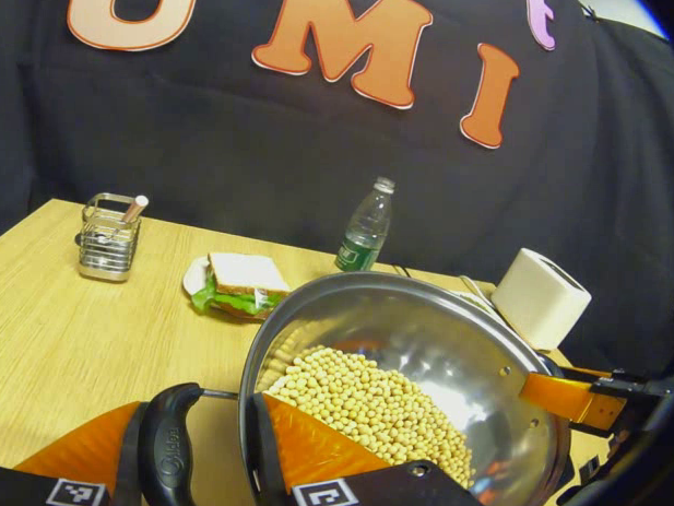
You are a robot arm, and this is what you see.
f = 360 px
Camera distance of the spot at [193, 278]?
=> 0.482 meters
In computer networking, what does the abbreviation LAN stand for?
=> Local area network
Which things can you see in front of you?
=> I can see a metal pot of beans, a sandwich, a bottle, a small wire basket, a white boxy object, a wooden table, and a dark cloth backdrop with cut-out letters.
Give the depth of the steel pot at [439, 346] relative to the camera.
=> 0.304 meters
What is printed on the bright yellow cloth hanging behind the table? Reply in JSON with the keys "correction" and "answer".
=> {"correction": "The cloth behind the table is black, not yellow.", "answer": "Cut-out letters, including an orange M and I, are on the black cloth."}
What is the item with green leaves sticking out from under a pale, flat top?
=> A sandwich
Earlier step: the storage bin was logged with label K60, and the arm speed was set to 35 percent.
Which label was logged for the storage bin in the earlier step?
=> The storage bin was logged with label K60.
